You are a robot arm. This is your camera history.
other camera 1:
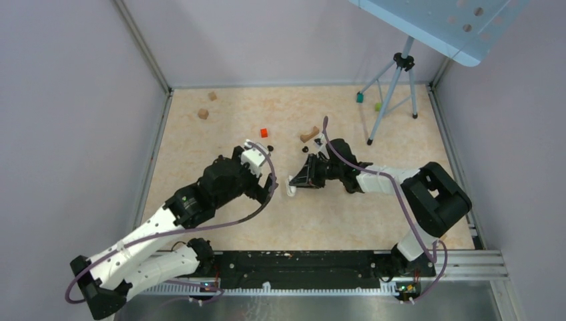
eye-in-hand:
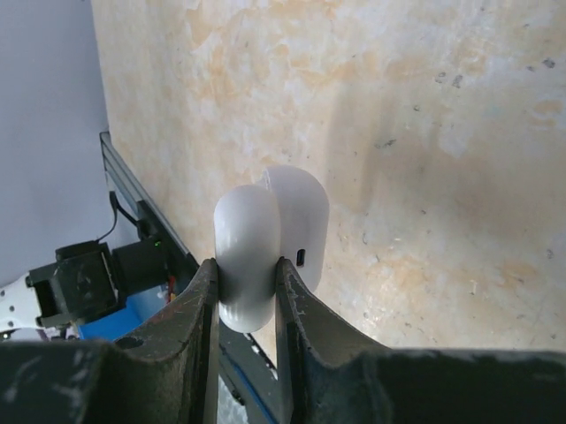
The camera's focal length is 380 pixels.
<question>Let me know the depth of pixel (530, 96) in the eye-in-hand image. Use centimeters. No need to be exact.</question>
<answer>12</answer>
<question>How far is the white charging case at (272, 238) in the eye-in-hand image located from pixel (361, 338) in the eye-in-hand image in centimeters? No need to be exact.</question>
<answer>6</answer>
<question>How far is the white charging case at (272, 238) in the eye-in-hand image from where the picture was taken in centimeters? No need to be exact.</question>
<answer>13</answer>
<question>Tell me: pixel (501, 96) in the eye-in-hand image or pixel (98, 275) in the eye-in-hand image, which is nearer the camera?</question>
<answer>pixel (501, 96) in the eye-in-hand image</answer>
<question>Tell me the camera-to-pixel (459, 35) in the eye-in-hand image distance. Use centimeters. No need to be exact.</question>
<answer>14</answer>
